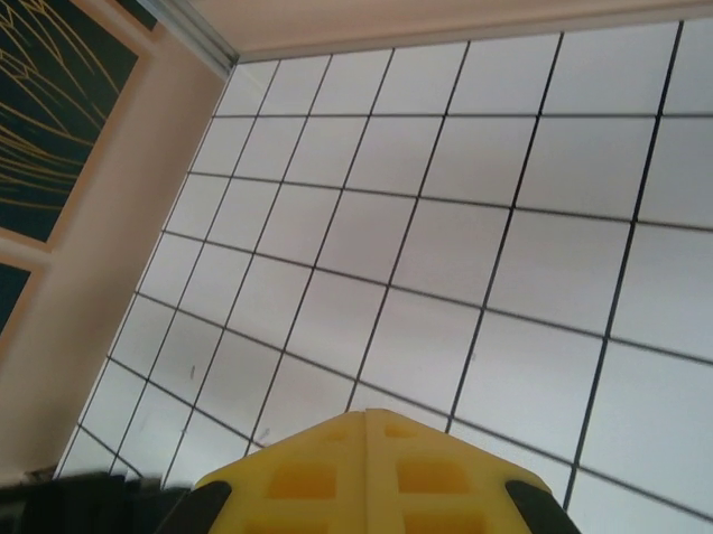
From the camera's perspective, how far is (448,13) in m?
0.522

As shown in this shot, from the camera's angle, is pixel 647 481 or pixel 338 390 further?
pixel 338 390

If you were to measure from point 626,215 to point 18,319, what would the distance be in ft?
2.407

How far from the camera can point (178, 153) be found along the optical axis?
739mm

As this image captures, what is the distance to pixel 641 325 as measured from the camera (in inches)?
13.23

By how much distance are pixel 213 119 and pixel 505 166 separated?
0.483 m

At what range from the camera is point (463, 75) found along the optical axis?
495mm

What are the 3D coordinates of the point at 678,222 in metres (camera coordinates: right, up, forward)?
(0.255, 0.035, 0.347)

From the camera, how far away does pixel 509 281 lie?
1.299ft

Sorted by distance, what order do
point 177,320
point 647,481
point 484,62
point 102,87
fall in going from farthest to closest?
point 102,87 > point 177,320 > point 484,62 > point 647,481

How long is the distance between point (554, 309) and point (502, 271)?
0.056 meters

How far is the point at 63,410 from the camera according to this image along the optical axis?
66.2 centimetres

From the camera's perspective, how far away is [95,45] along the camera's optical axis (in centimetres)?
61.6

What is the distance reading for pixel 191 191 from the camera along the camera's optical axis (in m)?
0.671

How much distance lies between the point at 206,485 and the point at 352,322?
0.398m

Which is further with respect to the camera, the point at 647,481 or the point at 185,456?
the point at 185,456

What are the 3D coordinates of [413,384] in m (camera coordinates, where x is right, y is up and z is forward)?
(0.052, -0.109, 0.407)

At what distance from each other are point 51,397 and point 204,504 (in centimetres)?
74.6

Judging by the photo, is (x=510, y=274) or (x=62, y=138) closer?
(x=510, y=274)

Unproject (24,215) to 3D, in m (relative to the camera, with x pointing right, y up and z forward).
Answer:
(-0.443, 0.069, 0.584)

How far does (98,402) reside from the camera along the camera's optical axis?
2.029 feet

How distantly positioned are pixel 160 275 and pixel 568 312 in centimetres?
53.8

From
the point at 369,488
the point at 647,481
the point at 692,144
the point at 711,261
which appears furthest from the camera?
the point at 692,144
